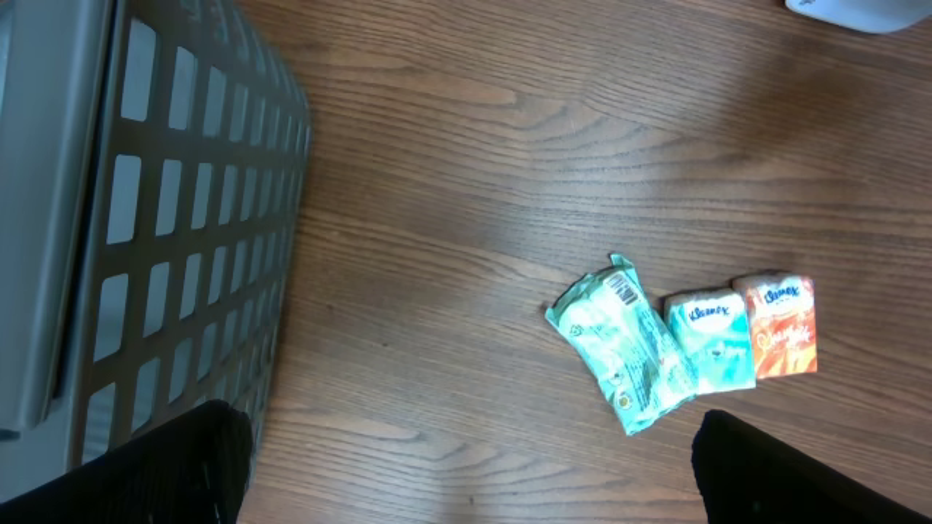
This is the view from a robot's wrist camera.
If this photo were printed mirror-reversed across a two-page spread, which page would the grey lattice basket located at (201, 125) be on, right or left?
right
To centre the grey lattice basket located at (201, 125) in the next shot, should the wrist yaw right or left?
left
